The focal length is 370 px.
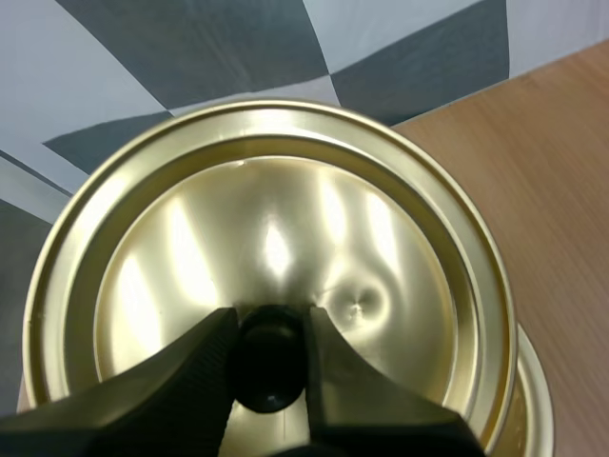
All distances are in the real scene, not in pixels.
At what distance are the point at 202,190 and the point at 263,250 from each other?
0.115ft

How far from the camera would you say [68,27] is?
0.27 m

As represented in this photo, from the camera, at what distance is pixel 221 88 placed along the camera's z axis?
1.068ft

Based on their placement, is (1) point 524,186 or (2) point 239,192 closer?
(2) point 239,192

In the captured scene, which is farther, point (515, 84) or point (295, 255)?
point (515, 84)

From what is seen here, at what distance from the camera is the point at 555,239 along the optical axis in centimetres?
27.2

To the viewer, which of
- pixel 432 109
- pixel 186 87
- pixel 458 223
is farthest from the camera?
pixel 432 109

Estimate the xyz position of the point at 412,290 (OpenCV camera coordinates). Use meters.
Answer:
(0.040, 0.025, 0.147)

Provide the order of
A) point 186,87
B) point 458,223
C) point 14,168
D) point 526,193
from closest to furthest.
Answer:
point 458,223 < point 526,193 < point 186,87 < point 14,168

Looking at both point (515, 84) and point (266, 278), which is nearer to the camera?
point (266, 278)

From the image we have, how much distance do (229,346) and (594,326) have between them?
9.82 inches

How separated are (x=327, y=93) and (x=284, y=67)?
0.05 m

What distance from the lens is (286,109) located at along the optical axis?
0.487 feet

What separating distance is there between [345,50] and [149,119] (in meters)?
0.20

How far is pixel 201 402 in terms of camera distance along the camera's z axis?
3.52 inches

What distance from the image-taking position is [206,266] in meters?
0.15

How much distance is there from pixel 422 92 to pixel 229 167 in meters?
0.26

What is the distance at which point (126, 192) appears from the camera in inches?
5.68

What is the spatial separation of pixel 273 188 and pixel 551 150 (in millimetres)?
266

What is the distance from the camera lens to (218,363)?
101 mm

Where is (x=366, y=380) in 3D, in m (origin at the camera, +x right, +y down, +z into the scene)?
(0.011, 0.029, 0.071)

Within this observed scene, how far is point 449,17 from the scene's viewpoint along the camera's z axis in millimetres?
303

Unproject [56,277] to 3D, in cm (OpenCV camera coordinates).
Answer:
(-9.7, 1.9, 13.9)
